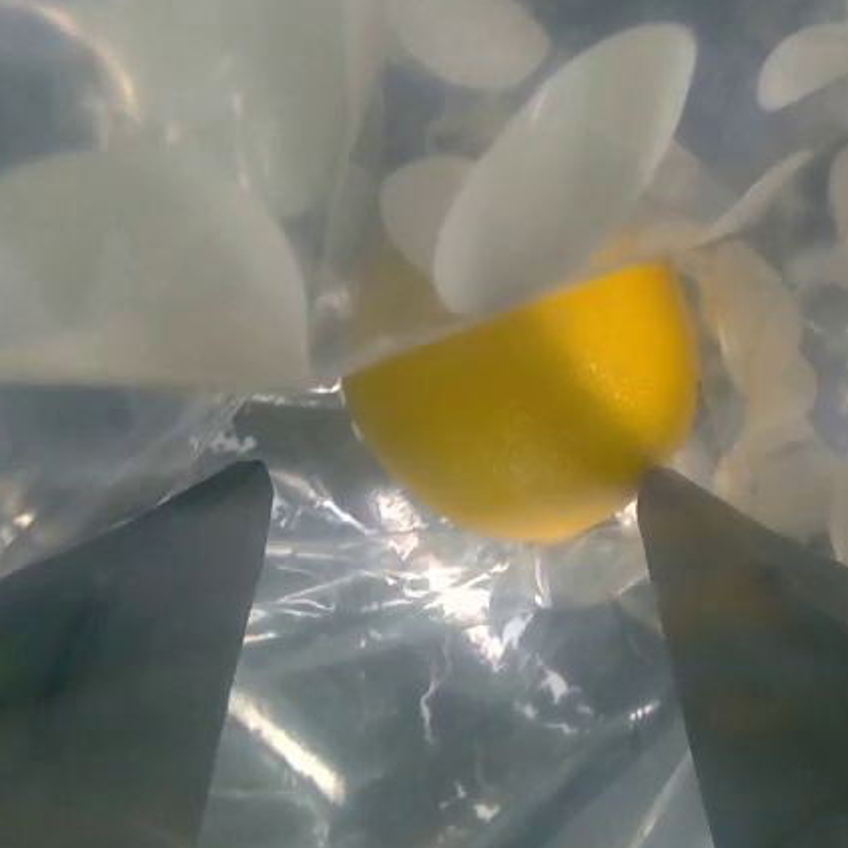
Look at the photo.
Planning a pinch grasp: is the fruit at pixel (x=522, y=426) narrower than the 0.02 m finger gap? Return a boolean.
False

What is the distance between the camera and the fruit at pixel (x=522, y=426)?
Close to 13.1 cm.

